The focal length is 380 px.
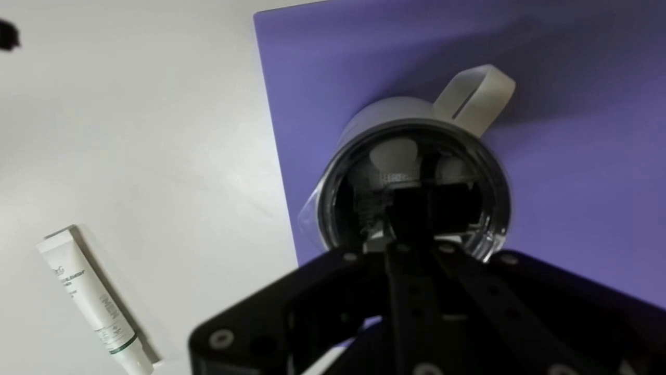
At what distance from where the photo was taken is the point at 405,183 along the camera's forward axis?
0.573 ft

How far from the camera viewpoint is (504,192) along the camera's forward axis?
6.33 inches

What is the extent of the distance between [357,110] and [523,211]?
135 mm

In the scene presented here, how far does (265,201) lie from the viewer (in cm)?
28.4

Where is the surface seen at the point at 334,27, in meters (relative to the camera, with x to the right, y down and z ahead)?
(0.000, -0.101, 0.238)

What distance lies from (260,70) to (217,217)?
4.53 inches

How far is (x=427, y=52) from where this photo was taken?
237mm

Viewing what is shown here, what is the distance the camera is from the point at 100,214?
0.986ft

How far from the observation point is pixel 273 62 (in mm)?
249

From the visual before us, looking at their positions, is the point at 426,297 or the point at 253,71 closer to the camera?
the point at 426,297

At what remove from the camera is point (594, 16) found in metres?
0.223

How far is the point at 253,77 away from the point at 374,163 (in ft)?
0.411

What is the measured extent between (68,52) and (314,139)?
177 mm

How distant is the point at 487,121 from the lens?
16.7 centimetres

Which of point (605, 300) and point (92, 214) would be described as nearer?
point (605, 300)

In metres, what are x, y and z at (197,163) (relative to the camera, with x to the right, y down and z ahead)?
(-0.100, -0.019, 0.279)
